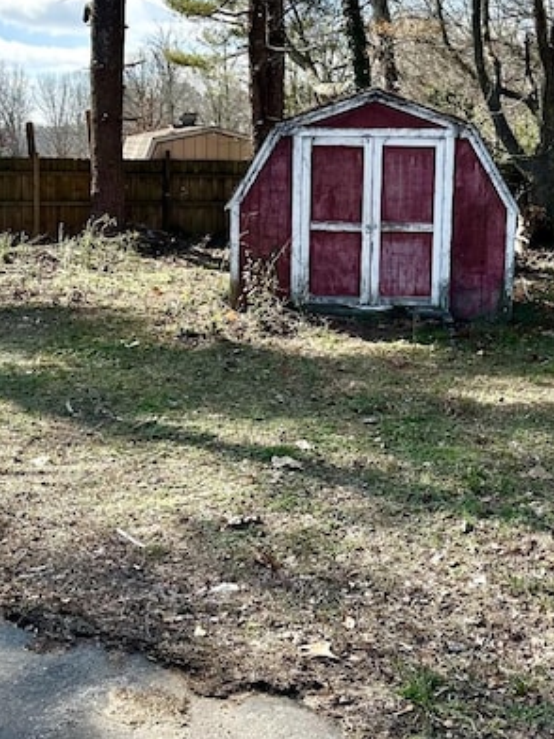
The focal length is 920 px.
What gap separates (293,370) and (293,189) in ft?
8.71

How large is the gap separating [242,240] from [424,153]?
6.65 feet

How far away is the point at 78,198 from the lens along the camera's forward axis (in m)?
15.3

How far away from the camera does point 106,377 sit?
668cm

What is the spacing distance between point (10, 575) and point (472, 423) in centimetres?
312

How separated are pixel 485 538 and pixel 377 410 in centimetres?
217

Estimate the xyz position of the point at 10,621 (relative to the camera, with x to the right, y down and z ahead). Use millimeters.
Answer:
(-884, 825, 3209)

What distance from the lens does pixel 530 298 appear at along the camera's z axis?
9871 millimetres

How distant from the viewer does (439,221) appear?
29.0ft

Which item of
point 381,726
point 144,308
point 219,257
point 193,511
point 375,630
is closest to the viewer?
point 381,726

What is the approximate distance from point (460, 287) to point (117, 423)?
4.64 m

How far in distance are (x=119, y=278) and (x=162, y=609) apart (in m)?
8.46

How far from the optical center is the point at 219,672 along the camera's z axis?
9.45ft

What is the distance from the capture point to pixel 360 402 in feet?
20.2

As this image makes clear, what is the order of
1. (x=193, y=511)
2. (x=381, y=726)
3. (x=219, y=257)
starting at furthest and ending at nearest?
(x=219, y=257), (x=193, y=511), (x=381, y=726)

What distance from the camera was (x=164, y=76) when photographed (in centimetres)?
3814

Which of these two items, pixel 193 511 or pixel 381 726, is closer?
pixel 381 726

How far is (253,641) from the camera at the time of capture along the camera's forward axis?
3040 mm

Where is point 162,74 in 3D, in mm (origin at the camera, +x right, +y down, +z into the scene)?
(-4730, -12299, 37527)

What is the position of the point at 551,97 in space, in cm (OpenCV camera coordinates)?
(408, -406, 1326)

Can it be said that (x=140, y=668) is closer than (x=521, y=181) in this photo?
Yes

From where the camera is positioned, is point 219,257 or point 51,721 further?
point 219,257

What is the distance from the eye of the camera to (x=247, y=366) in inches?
283
